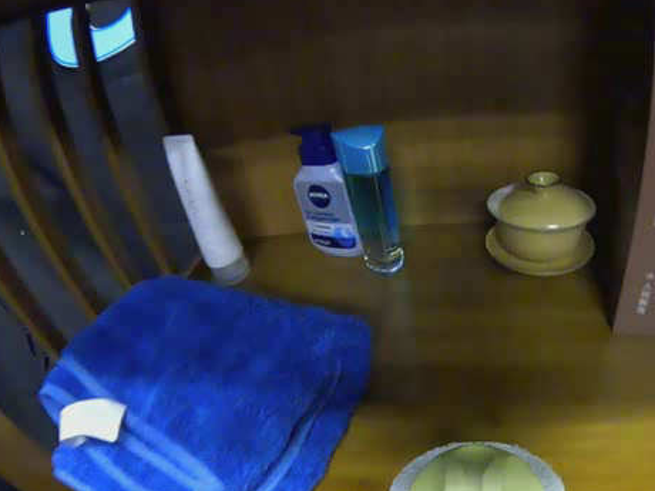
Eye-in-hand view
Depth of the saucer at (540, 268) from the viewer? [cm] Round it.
Maybe 33 centimeters.
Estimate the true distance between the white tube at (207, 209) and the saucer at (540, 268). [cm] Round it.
The distance is about 28 centimeters.
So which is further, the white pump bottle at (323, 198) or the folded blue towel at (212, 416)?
It would be the white pump bottle.
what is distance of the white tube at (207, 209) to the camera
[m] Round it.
Maybe 0.40 meters.
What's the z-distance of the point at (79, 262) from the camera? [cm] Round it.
32 centimeters, roughly.
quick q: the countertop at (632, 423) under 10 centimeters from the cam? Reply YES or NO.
NO
